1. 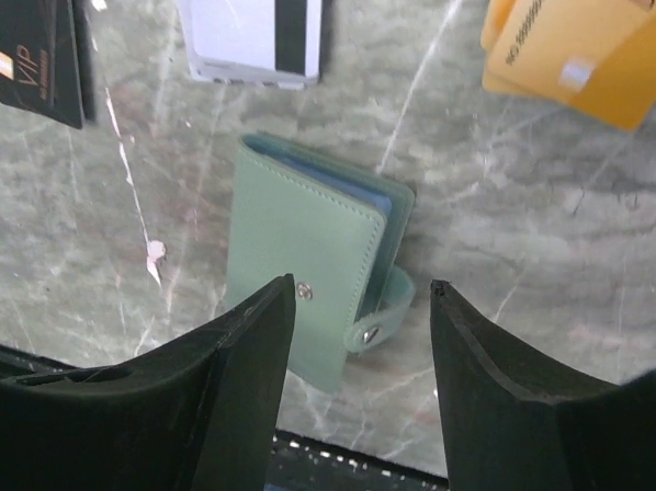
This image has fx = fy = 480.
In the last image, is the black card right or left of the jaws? left
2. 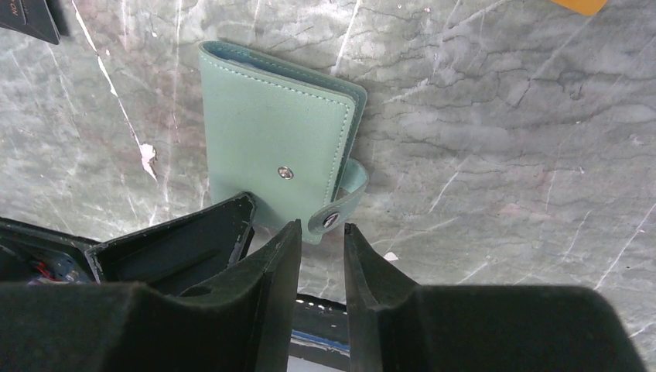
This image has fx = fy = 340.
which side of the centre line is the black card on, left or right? left
